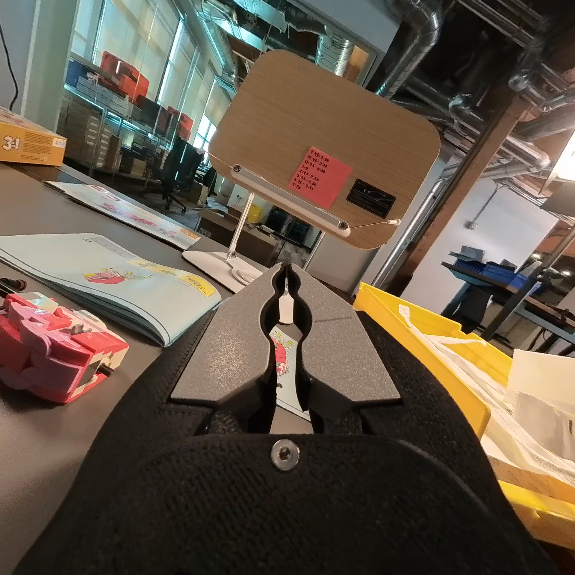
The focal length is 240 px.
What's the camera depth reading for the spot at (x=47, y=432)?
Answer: 12cm
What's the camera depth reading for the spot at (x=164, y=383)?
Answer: 7cm
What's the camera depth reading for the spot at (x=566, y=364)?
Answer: 26cm
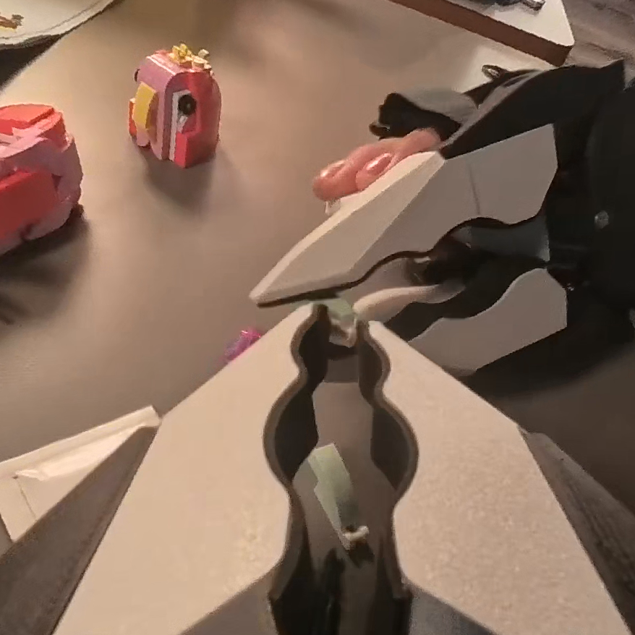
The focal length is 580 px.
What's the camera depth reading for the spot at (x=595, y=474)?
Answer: 22cm
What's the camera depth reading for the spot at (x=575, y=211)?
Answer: 19cm
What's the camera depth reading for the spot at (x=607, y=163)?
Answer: 18cm
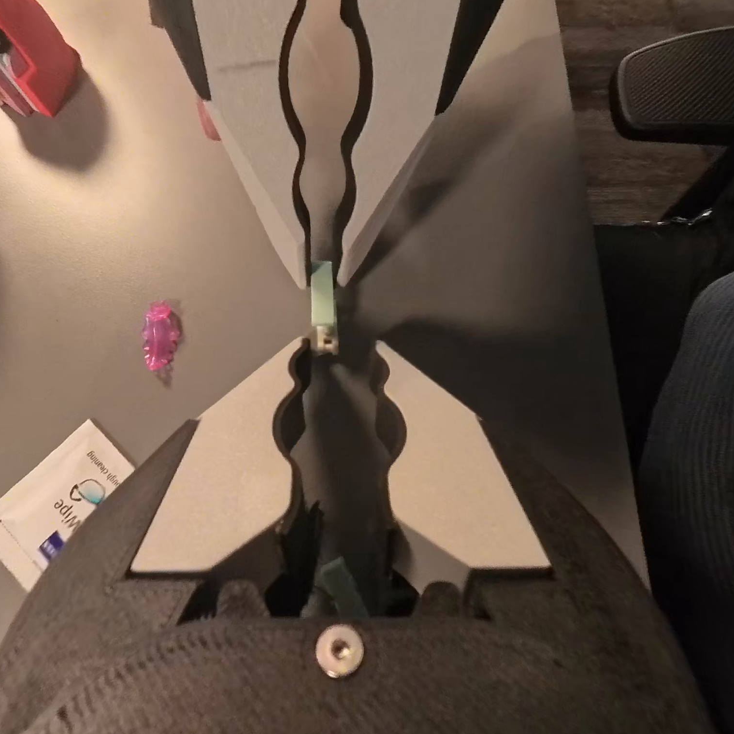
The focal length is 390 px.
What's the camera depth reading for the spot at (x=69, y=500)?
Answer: 13cm
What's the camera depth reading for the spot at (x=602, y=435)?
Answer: 15cm
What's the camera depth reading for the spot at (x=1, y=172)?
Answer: 16cm
